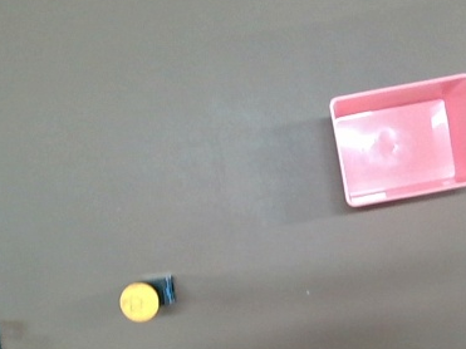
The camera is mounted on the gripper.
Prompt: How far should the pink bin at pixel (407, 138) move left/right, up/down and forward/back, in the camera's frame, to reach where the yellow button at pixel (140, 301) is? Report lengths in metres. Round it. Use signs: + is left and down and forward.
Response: (+0.28, +0.18, -0.07)

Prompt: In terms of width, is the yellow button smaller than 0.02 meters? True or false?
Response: false

